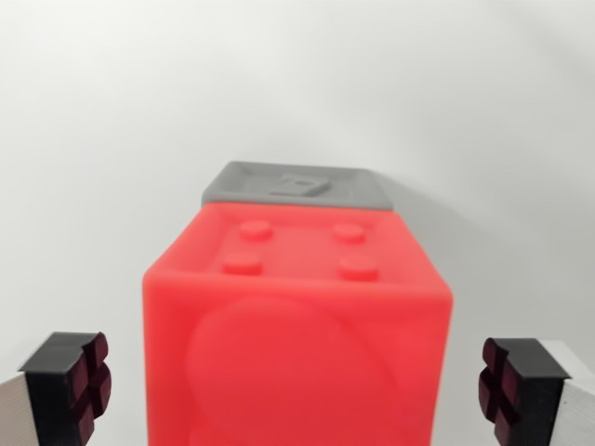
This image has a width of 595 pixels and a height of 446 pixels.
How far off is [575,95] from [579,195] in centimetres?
3.9

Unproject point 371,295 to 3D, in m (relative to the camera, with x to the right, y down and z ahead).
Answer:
(0.012, 0.013, 0.085)

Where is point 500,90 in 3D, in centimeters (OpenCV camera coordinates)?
(7.2, -4.9, 17.4)

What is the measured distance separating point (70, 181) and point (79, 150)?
0.043 ft

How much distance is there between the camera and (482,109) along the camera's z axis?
6.93 inches

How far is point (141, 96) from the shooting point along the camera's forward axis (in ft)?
0.57

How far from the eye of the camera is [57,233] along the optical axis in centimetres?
18.8

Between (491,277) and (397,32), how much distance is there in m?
0.10

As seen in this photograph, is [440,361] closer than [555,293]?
Yes

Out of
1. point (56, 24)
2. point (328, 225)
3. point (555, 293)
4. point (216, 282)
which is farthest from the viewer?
point (555, 293)

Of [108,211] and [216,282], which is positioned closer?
[216,282]

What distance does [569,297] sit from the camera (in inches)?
7.76

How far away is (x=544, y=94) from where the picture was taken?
6.88 inches

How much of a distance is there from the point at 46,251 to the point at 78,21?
89 millimetres

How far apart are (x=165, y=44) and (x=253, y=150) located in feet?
0.16

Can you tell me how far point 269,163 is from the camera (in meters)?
0.18

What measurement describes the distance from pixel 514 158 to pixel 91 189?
16.3cm

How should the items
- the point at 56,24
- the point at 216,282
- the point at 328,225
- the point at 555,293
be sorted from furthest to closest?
the point at 555,293 → the point at 56,24 → the point at 328,225 → the point at 216,282

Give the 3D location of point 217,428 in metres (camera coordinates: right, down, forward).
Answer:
(-0.017, 0.039, 0.091)

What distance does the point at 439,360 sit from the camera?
0.289 feet

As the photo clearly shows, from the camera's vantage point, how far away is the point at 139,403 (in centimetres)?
21.1

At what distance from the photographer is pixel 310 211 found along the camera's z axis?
130 millimetres

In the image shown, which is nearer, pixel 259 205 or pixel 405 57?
pixel 259 205
